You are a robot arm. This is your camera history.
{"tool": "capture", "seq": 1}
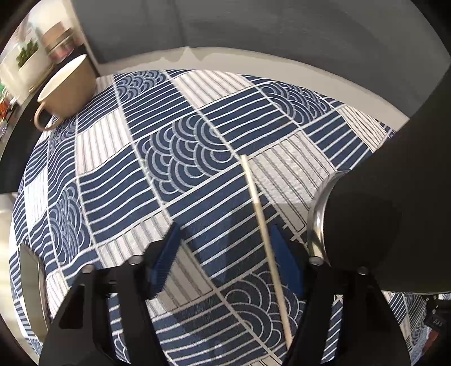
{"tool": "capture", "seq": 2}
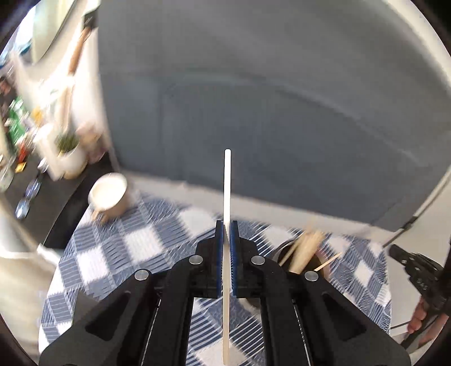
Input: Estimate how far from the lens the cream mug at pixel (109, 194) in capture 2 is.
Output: 34.3 centimetres
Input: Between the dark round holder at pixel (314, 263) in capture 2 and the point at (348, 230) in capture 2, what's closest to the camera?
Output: The dark round holder at pixel (314, 263) in capture 2
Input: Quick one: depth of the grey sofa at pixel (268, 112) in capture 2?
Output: 29.6 centimetres
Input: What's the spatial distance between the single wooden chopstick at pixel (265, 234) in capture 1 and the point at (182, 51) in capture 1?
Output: 29.5 centimetres
